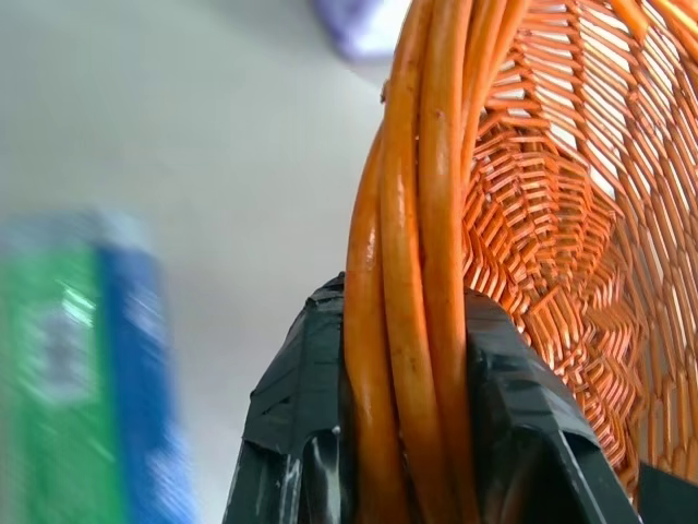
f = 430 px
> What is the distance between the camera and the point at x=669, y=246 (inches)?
7.2 inches or so.
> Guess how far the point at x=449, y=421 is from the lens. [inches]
I'd say 2.5 inches.
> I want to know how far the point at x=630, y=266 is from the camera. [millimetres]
Roughly 193 millimetres from the viewpoint.
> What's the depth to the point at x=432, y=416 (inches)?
That's 2.4 inches.
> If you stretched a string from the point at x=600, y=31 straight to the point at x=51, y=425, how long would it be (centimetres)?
The distance is about 26.2 centimetres.
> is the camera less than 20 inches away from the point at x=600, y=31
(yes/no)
yes
